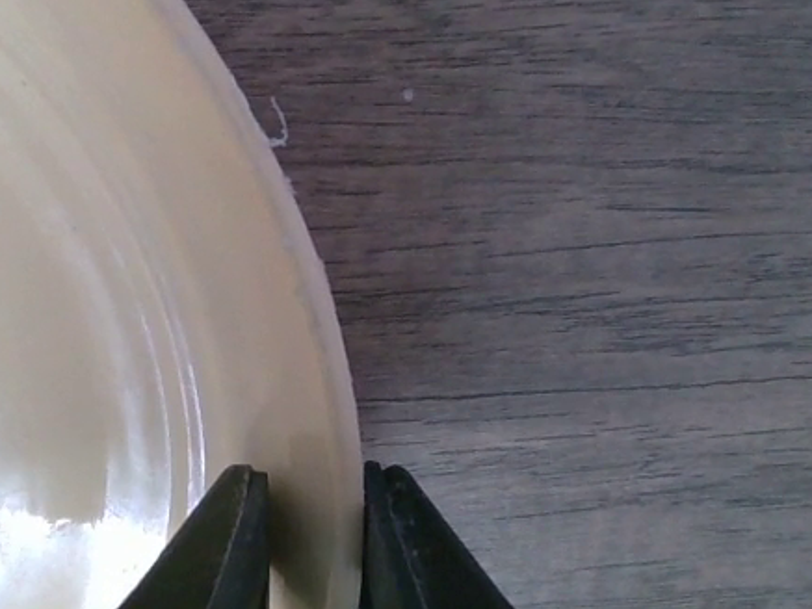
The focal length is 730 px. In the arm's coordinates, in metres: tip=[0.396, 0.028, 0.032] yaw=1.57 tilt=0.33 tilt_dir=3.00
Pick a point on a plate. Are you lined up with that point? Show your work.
Plate: pixel (19, 286)
Where the gripper would land: (315, 510)
Offset right in the image ≈ -0.044 m
Offset up in the image ≈ 0.027 m
Image right, in the arm's axes = (cos(yaw), sin(yaw)) = (cos(1.57), sin(1.57)) = (0.001, 1.000)
Image up, in the arm's axes = (-sin(yaw), cos(yaw)) = (-1.000, 0.001)
Move = offset right × image right + offset up × image up = -0.044 × (0.001, 1.000) + 0.027 × (-1.000, 0.001) = (-0.027, -0.044) m
Target = tip + move = (0.396, 0.028) + (-0.027, -0.044) = (0.369, -0.016) m
Distance to move = √((-0.027)² + (-0.044)²) = 0.052 m
Lined up (within 0.02 m)? 0.052 ≥ 0.02, so no
